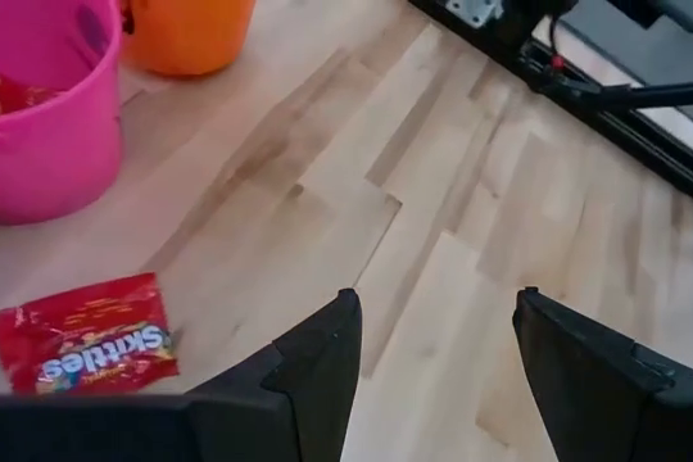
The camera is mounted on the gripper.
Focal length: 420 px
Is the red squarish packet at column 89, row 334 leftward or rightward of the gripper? Left
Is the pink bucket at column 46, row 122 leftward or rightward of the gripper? Left
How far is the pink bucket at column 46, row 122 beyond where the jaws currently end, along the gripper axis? 100 millimetres
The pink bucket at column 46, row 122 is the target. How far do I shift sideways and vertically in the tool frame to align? 176 millimetres to the left; 39 millimetres up
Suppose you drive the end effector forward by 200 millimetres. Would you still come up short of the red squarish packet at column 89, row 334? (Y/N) N
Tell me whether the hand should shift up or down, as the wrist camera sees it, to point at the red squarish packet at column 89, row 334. Down
